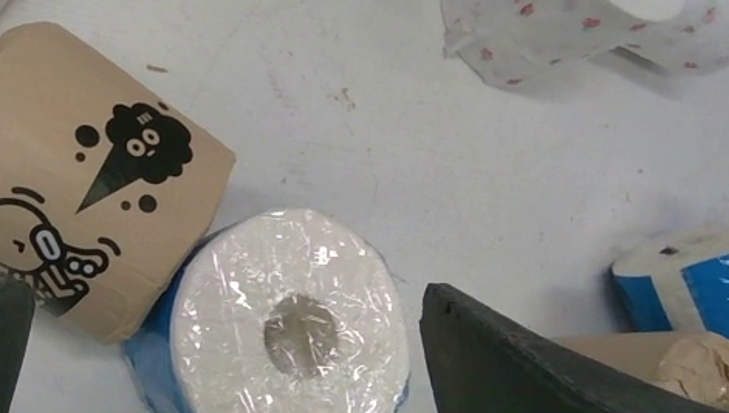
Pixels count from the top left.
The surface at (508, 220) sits four hundred ninety-seven millimetres from the camera.
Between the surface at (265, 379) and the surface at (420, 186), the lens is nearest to the surface at (265, 379).
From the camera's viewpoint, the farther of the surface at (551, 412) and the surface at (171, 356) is the surface at (171, 356).
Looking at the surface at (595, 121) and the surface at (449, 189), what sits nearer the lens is the surface at (449, 189).
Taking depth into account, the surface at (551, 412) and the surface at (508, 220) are four hundred thirteen millimetres apart.
